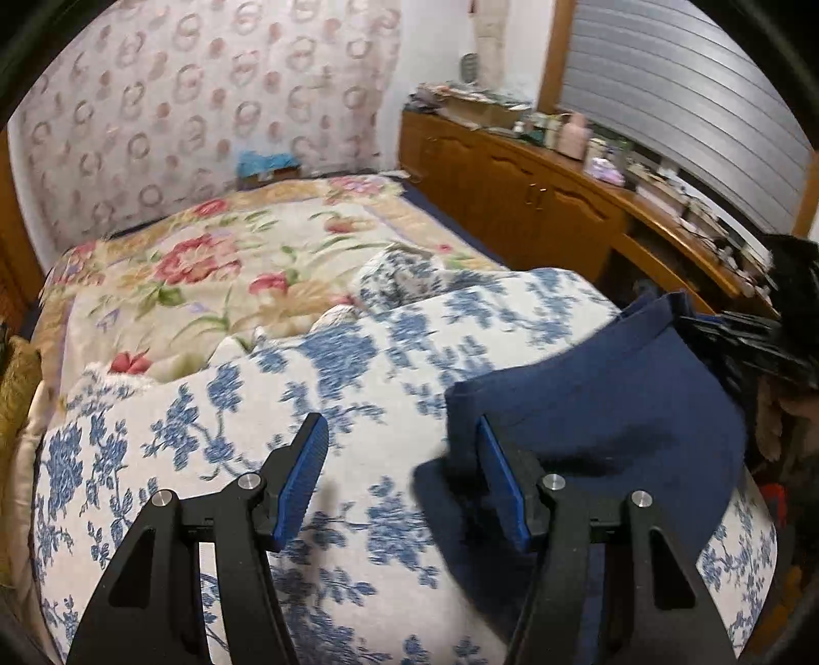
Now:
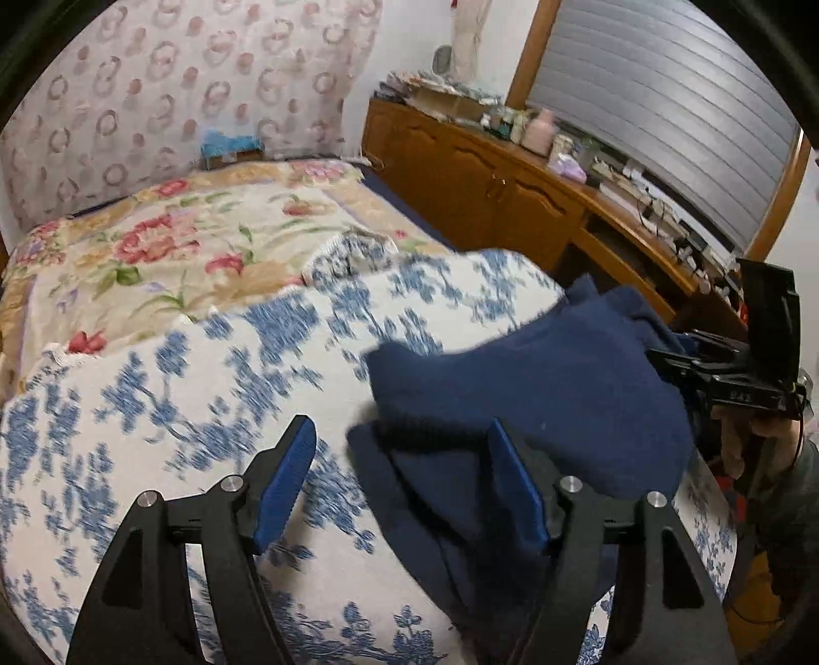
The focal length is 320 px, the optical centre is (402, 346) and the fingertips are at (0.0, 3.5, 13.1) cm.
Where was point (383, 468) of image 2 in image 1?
[451, 506]
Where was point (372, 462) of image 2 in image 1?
[440, 500]
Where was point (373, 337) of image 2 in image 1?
[433, 368]
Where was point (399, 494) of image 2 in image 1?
[466, 532]
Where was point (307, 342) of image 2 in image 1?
[366, 375]
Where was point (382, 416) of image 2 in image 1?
[454, 458]
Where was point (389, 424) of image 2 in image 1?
[461, 467]
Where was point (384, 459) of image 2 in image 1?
[452, 497]
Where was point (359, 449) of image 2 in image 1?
[426, 487]
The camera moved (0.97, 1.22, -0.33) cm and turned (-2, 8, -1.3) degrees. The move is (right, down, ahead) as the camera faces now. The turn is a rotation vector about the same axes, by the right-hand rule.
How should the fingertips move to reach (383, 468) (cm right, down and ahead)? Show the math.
In image 1: (451, 506)
Lens distortion: too large to triangulate
Estimated depth ≈ 14.1 cm
Right of the camera ≈ -0.9 cm
Down from the camera ≈ 5.7 cm
From the fingertips = (right, down, depth) − fingertips = (-0.9, 5.7, 14.1) − (0.0, 3.5, 13.1) = (-0.9, 2.2, 1.0) cm
Between the fingers? no
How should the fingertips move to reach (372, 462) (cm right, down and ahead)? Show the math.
In image 1: (440, 500)
Lens distortion: too large to triangulate
Estimated depth ≈ 14.2 cm
Right of the camera ≈ -1.4 cm
Down from the camera ≈ 5.5 cm
From the fingertips = (right, down, depth) − fingertips = (-1.4, 5.5, 14.2) − (0.0, 3.5, 13.1) = (-1.4, 2.0, 1.1) cm
Between the fingers? no
